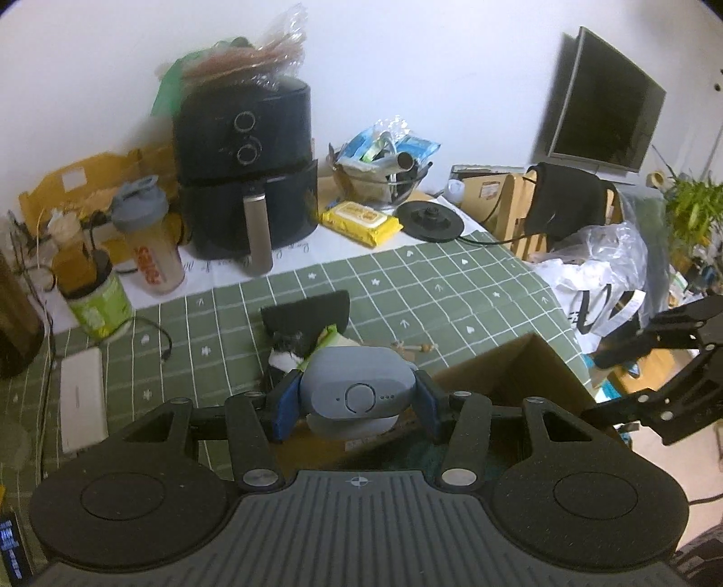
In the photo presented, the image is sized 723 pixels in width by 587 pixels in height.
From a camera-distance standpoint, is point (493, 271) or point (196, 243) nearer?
point (196, 243)

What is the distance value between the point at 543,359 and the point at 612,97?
140.2 centimetres

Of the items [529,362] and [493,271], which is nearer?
[529,362]

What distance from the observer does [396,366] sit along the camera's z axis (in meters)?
0.138

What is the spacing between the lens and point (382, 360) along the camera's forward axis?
14.1cm

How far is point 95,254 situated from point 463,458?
540 mm

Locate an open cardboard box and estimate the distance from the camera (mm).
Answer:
(510, 361), 303 mm

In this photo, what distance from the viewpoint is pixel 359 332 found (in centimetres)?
49.0

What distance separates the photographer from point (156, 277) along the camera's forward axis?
1.516 feet

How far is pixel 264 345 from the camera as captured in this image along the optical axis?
1.506ft

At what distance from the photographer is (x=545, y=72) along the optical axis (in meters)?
0.866

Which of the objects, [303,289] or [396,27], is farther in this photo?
[396,27]

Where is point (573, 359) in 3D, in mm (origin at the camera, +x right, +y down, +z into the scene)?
(363, 98, 478)

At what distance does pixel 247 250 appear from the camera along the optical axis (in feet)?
1.868

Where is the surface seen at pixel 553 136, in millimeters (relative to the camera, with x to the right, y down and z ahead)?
(738, -627, 1004)

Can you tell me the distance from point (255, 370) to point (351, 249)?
29.9 cm

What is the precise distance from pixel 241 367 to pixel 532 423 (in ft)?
1.349

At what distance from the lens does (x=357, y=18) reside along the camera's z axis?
0.627m
